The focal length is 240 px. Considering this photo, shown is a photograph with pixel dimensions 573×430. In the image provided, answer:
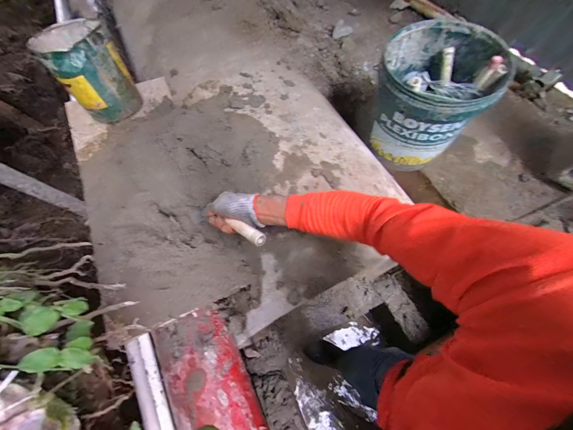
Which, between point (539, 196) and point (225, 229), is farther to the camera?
point (539, 196)

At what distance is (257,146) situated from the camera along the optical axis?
66.7cm

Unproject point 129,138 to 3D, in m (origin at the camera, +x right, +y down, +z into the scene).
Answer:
(-0.457, -0.223, 0.712)

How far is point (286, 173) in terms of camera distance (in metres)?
0.629

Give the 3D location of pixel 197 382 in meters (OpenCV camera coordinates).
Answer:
(-0.183, 0.345, 0.505)

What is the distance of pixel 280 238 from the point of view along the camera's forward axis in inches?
22.73

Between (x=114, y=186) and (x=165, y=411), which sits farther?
(x=114, y=186)

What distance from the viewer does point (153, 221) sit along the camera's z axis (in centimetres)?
57.9

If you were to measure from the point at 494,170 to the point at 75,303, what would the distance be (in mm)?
1145

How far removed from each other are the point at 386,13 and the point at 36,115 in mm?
1698

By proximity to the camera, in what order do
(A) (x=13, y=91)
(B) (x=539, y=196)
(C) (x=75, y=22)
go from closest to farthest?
1. (C) (x=75, y=22)
2. (B) (x=539, y=196)
3. (A) (x=13, y=91)

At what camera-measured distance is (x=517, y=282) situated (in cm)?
17.5

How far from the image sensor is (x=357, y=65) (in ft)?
3.498

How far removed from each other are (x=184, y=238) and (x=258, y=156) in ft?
0.920

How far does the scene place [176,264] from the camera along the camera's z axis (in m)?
0.551

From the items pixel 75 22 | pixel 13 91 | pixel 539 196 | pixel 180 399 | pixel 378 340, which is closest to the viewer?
pixel 180 399

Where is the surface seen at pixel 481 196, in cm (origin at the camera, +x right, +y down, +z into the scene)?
(63.8, -6.0, 79.8)

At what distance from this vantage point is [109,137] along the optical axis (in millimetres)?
754

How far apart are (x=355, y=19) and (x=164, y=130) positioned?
1075mm

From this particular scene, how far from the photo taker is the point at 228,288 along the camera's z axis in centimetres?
56.2

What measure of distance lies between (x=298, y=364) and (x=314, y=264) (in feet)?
3.302

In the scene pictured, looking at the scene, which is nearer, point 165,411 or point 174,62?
point 165,411

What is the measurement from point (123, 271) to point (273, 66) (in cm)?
79.1
